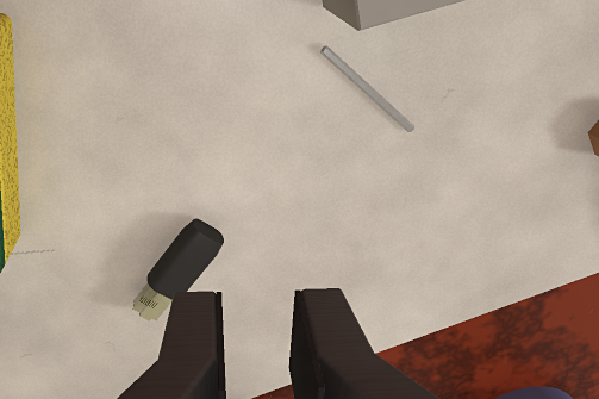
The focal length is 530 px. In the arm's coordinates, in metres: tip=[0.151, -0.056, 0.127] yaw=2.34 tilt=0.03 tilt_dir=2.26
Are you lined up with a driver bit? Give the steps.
Driver bit: at (367, 88)
Going straight down, the gripper lands at: (229, 166)
Error right in the image ≈ 0.050 m
Error up in the image ≈ 0.030 m
Image right, in the arm's axes = (cos(yaw), sin(yaw)) = (cos(2.34), sin(2.34)) = (-0.696, 0.718)
Image up, in the arm's axes = (-sin(yaw), cos(yaw)) = (-0.718, -0.696)
Move = error right * image right + error up * image up = 0.050 * (-0.696, 0.718) + 0.030 * (-0.718, -0.696) = (-0.056, 0.015) m
Goal = tip + move = (0.151, -0.056) + (-0.056, 0.015) = (0.095, -0.041) m
Length of the move = sqrt((-0.056)^2 + 0.015^2) = 0.058 m
Lined up (within 0.02 m)? 0.058 >= 0.02, so no
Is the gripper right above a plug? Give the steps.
Plug: at (179, 268)
Going straight down, the gripper lands at: (229, 166)
Error right in the image ≈ -0.021 m
Error up in the image ≈ -0.038 m
Image right, in the arm's axes = (cos(yaw), sin(yaw)) = (cos(2.34), sin(2.34)) = (-0.696, 0.718)
Image up, in the arm's axes = (-sin(yaw), cos(yaw)) = (-0.718, -0.696)
Move = error right * image right + error up * image up = -0.021 * (-0.696, 0.718) + (-0.038) * (-0.718, -0.696) = (0.042, 0.011) m
Goal = tip + move = (0.151, -0.056) + (0.042, 0.011) = (0.193, -0.045) m
Length of the move = sqrt(0.042^2 + 0.011^2) = 0.043 m
Lined up (within 0.02 m)? 0.043 >= 0.02, so no
